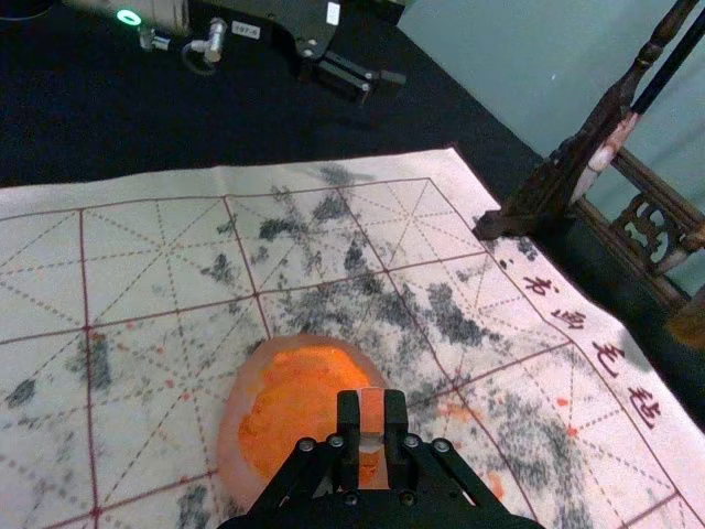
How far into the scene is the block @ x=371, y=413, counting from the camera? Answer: About 150 millimeters.
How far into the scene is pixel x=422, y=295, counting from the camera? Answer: About 315 millimeters.
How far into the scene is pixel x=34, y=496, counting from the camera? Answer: About 190 millimeters.
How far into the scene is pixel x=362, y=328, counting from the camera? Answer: About 286 millimeters.
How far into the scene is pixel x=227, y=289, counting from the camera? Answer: About 284 millimeters.
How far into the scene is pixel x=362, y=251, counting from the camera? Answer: About 334 millimeters.
